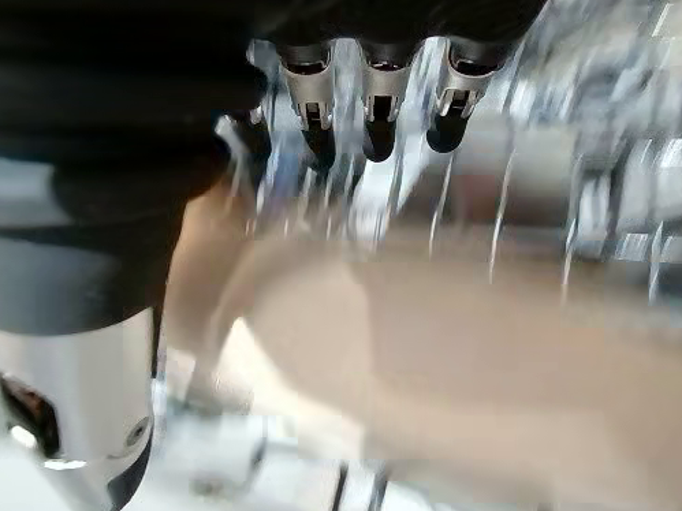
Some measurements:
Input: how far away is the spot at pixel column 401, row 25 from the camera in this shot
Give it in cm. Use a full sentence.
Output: The z-distance from the camera to the spot at pixel column 401, row 25 is 7.8 cm.
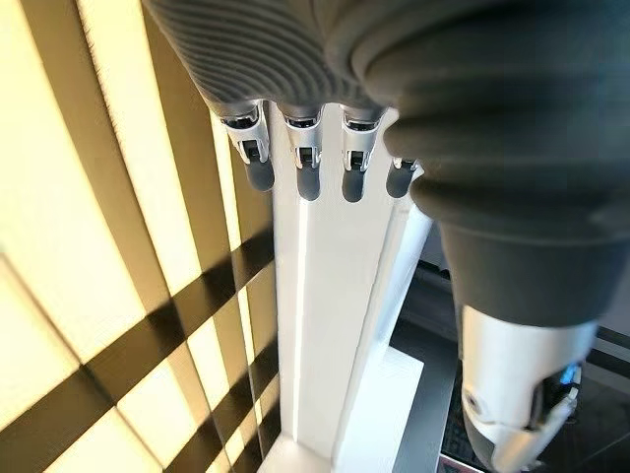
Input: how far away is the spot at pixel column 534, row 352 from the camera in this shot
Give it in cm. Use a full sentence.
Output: The z-distance from the camera to the spot at pixel column 534, row 352 is 7.9 cm.
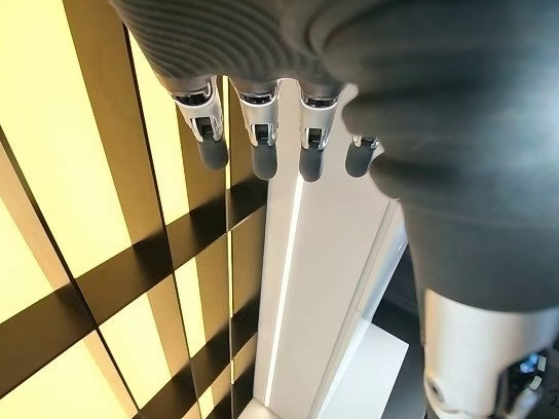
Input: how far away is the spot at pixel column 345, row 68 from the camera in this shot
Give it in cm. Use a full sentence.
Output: The z-distance from the camera to the spot at pixel column 345, row 68 is 7.1 cm.
